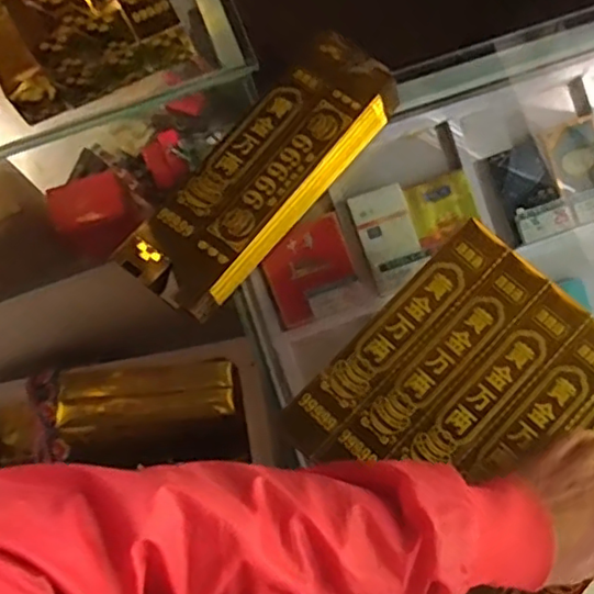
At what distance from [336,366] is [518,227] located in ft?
0.814

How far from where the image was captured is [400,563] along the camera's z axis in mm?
356

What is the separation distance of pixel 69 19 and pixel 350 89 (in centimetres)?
23.6

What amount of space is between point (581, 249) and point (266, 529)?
1.484 feet

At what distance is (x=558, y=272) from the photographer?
63.7cm

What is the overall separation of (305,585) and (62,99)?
20.68 inches

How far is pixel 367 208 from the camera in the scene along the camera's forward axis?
651 mm

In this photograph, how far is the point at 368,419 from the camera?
1.645ft

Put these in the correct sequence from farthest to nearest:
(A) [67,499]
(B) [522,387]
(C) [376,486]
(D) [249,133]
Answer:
1. (D) [249,133]
2. (B) [522,387]
3. (C) [376,486]
4. (A) [67,499]

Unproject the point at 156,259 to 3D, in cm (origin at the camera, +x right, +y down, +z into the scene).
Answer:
(-11.1, -2.8, 57.8)

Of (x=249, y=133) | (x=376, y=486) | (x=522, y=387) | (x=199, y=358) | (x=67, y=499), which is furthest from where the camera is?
(x=199, y=358)

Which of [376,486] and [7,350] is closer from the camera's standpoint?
[376,486]

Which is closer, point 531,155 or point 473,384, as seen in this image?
point 473,384

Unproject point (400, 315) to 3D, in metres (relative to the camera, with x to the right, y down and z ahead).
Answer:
(0.084, 0.016, 0.526)

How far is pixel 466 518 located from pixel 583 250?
1.237 ft

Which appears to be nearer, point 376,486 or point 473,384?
point 376,486

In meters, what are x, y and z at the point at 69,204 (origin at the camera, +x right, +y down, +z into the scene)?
(-0.272, -0.108, 0.891)

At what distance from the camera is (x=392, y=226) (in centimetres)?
64.6

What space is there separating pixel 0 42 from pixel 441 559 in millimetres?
607

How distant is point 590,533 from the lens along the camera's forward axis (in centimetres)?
38.9

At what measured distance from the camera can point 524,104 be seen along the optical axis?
654mm

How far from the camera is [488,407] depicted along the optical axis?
489 millimetres

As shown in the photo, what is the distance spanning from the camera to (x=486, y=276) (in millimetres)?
525
